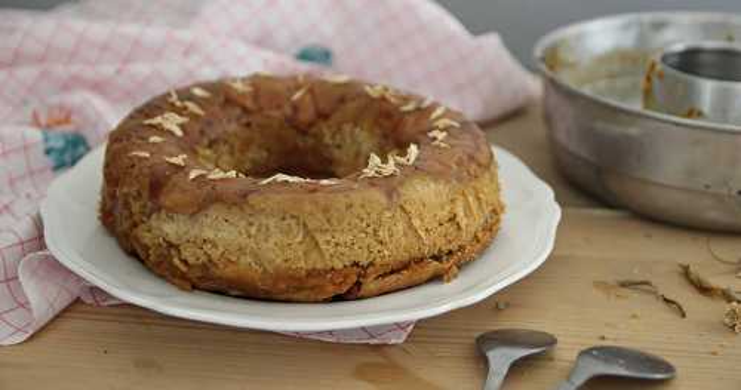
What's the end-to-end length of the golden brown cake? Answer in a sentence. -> Measured end to end, the golden brown cake is approximately 0.225 meters.
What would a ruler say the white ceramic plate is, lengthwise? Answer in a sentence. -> From one end to the other, the white ceramic plate is roughly 0.285 meters.
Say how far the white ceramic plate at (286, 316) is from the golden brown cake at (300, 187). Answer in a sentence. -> The white ceramic plate at (286, 316) and the golden brown cake at (300, 187) sit about 0.072 meters from each other.
